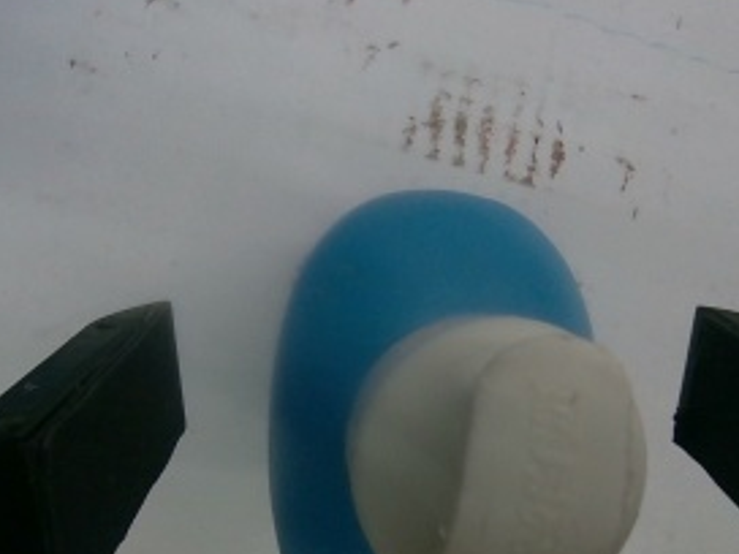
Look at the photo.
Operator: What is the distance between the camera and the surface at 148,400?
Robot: Along the camera's viewing axis, the surface at 148,400 is 8.5 centimeters out.
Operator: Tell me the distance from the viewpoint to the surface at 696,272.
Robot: The range from the camera to the surface at 696,272 is 26.8 centimeters.
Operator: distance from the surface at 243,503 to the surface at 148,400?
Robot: The vector from the surface at 243,503 to the surface at 148,400 has a length of 17.7 centimeters.
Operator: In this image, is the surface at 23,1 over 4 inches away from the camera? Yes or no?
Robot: Yes.
